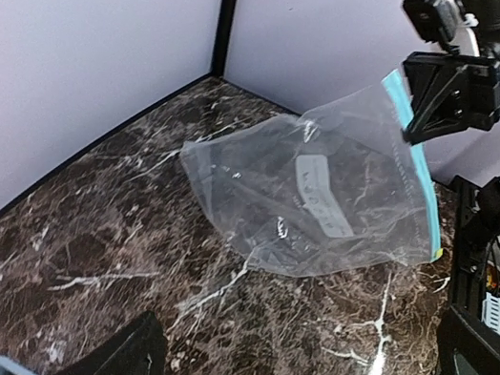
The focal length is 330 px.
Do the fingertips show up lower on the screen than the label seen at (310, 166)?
Yes.
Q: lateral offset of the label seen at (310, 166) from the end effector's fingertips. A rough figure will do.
1 centimeter right, roughly.
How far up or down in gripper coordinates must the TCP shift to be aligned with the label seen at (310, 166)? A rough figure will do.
It's 5 centimeters down.
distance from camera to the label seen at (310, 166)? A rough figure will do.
About 31 centimeters.
